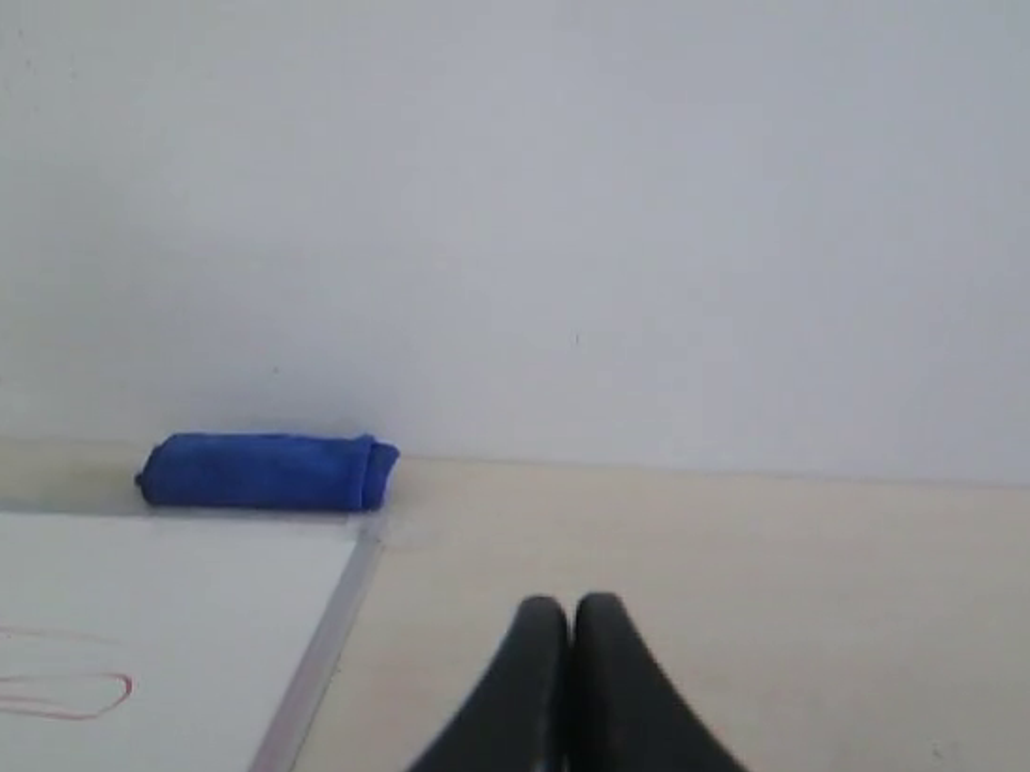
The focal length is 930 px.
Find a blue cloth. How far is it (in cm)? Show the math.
Location: (277, 471)
Endpoints: (142, 471), (388, 474)
Size in pixels = √((388 - 142)² + (474 - 471)²) = 246 px
True size ≈ 15.8 cm
Depth = focal length × true size / size in pixels = 930 × 15.8 / 246 = 59.7 cm
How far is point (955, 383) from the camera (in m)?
0.662
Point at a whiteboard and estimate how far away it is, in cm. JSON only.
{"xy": [149, 644], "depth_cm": 47.9}
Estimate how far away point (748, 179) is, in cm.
60.6
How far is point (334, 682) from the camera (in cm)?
46.1
